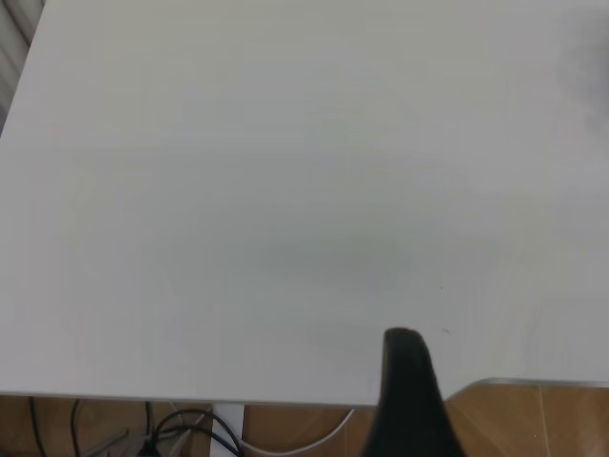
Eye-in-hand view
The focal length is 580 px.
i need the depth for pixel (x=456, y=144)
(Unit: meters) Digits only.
0.563

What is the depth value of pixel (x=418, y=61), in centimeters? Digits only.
60.8

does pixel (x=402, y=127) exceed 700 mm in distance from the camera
no

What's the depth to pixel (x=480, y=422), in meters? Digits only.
1.261

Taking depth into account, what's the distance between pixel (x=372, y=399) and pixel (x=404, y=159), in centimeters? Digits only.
47.8

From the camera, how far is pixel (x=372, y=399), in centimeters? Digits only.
9.7

